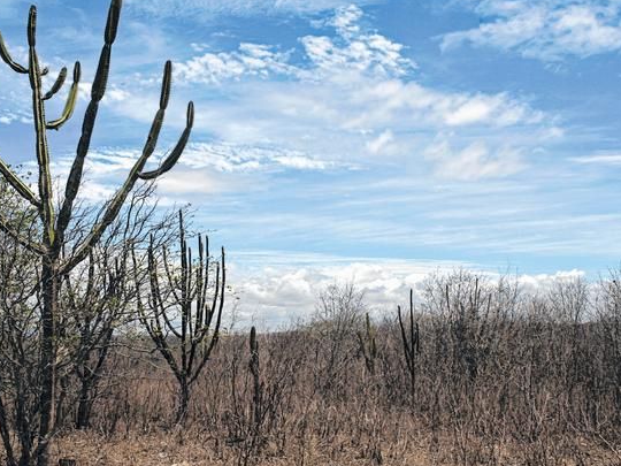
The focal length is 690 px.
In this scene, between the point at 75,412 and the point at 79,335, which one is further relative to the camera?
the point at 75,412

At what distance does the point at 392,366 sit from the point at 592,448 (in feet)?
22.6

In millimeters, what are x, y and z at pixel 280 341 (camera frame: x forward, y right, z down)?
(18643, -832, 2925)

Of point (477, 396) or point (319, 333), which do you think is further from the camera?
point (319, 333)

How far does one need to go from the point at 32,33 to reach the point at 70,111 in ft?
3.75

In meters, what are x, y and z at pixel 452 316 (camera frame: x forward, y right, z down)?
(17.86, 3.59, 2.14)

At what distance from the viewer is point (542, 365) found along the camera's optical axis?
1486 cm

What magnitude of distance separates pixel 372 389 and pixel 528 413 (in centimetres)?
496

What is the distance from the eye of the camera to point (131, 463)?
380 inches

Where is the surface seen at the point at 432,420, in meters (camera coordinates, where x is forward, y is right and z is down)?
(11.88, 2.06, 3.18)

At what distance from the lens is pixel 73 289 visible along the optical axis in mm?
8337

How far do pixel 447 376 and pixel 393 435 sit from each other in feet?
5.54

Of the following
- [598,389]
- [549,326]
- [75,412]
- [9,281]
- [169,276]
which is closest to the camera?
[9,281]

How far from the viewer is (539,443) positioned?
8.33 metres

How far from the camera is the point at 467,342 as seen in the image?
56.9 ft

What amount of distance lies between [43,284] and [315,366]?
26.4 ft

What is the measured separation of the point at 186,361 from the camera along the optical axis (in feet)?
44.4

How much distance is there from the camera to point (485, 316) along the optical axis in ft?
56.9

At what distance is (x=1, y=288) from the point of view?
7653 millimetres

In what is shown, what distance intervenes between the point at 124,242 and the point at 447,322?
36.5ft

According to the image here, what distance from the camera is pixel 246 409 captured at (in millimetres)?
12181

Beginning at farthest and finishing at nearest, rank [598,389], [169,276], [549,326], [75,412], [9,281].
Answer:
[549,326] → [598,389] → [75,412] → [169,276] → [9,281]

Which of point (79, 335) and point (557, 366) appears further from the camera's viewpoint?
point (557, 366)
